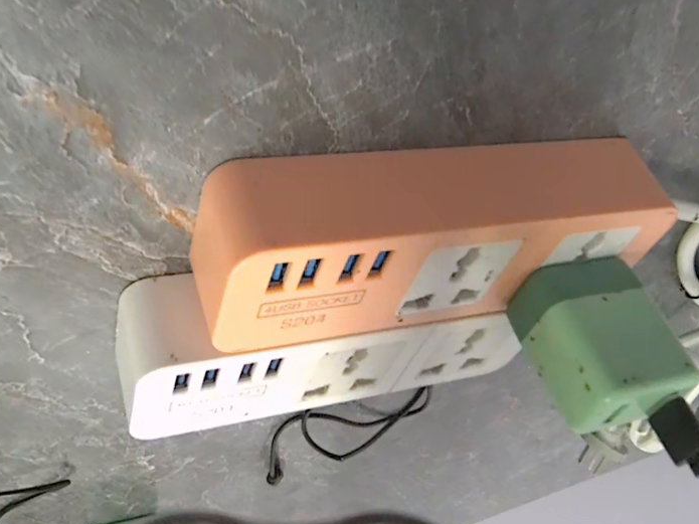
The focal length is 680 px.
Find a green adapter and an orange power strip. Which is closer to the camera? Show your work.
Green adapter: at (597, 338), depth ≈ 21.2 cm
Orange power strip: at (356, 242), depth ≈ 18.2 cm
Comparison: 18.2 < 21.2
Closer to the camera: orange power strip
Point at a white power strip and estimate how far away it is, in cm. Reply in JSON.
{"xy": [195, 388], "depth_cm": 21.8}
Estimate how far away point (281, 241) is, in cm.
17.6
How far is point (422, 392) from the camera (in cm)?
35.5
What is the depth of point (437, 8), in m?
0.17
